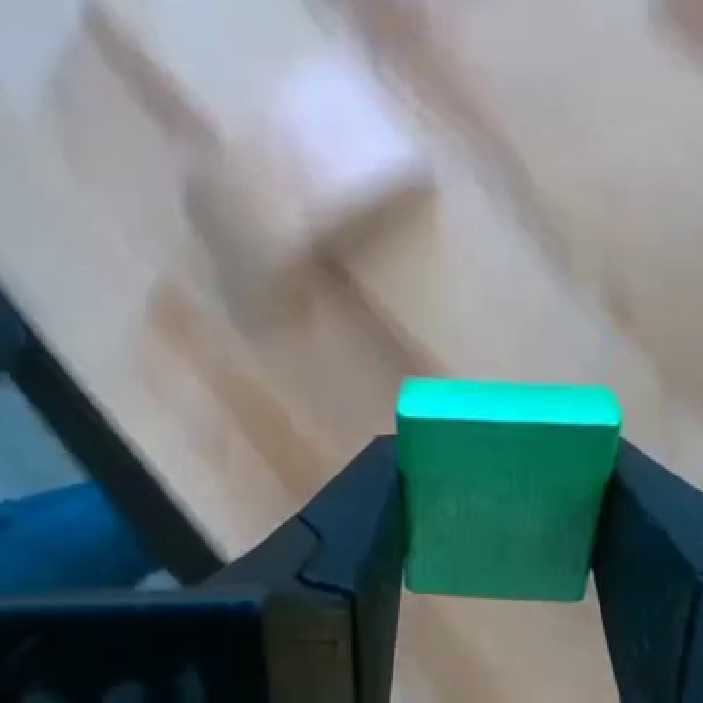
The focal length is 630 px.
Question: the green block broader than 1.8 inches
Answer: No

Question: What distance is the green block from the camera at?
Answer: 3.3 inches

